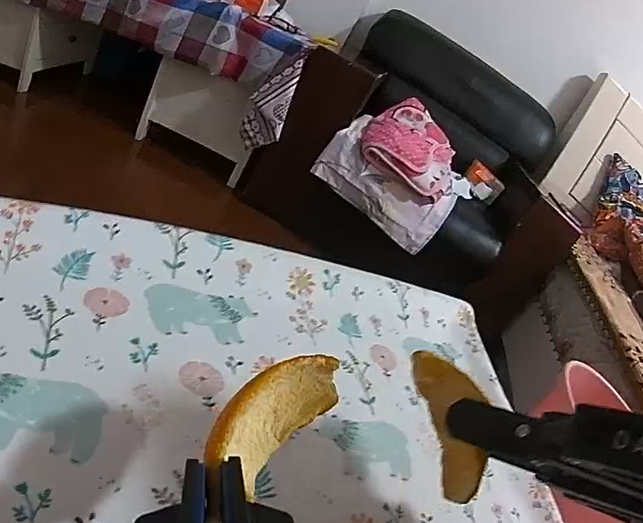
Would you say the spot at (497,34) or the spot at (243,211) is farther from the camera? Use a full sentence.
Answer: Between the spot at (497,34) and the spot at (243,211), the more distant from the lens is the spot at (497,34).
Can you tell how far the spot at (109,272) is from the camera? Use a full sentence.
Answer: The distance from the camera to the spot at (109,272) is 24cm.
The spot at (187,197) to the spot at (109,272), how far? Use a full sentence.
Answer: The distance separating the spot at (187,197) and the spot at (109,272) is roughly 116cm.
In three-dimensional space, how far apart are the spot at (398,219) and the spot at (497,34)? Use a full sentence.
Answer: As the crow flies, the spot at (398,219) to the spot at (497,34) is 109cm.
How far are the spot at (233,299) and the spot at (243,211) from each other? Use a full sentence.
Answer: Measured point to point, the spot at (233,299) and the spot at (243,211) are 118cm apart.
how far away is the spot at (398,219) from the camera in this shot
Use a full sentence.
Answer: From the viewpoint of this photo, the spot at (398,219) is 130cm away.
